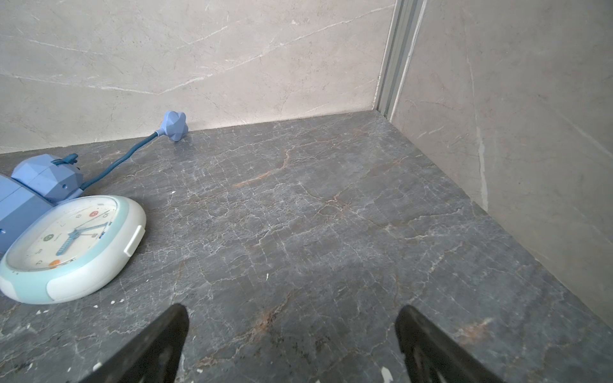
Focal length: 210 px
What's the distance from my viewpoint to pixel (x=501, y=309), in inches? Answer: 6.9 in.
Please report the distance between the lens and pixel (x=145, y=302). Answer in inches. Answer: 7.4 in.
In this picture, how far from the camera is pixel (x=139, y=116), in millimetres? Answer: 400 mm.
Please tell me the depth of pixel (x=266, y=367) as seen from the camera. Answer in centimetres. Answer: 15.4 cm.
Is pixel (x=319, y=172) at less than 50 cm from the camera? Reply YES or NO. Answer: YES.
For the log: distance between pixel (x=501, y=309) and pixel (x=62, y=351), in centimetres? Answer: 35.0 cm.
